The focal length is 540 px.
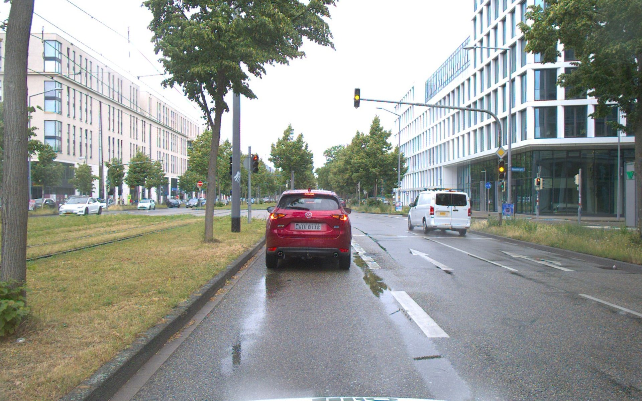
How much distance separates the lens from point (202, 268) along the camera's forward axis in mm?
10044

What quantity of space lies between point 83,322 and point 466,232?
1938cm

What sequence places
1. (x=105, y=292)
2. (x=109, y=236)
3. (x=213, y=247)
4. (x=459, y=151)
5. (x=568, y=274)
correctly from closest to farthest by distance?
(x=105, y=292)
(x=568, y=274)
(x=213, y=247)
(x=109, y=236)
(x=459, y=151)

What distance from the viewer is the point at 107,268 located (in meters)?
10.3

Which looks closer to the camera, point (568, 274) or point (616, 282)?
point (616, 282)

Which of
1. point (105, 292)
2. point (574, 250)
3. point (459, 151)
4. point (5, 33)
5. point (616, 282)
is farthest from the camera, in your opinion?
point (459, 151)

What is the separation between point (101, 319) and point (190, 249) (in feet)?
25.3

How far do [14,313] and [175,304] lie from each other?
6.60ft

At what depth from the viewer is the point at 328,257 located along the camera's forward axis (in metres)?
11.4

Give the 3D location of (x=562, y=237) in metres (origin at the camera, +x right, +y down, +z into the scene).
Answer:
(7.69, 1.23, 17.56)

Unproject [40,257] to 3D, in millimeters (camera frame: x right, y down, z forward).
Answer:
(-6595, 1333, 12481)

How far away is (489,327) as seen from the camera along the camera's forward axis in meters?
6.47

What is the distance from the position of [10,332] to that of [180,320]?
172 centimetres

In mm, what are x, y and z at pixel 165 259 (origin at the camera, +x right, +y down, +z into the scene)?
(-3497, 1286, 11705)

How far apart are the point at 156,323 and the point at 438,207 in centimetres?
1825

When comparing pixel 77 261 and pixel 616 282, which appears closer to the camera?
pixel 616 282

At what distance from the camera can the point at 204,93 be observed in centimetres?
1549

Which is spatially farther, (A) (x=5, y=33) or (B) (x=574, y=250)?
(B) (x=574, y=250)

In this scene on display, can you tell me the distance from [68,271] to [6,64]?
21.2 ft

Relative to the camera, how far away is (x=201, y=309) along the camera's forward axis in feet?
23.4

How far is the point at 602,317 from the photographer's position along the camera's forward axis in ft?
23.5

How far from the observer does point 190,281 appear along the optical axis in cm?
843

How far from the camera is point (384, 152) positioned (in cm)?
7094
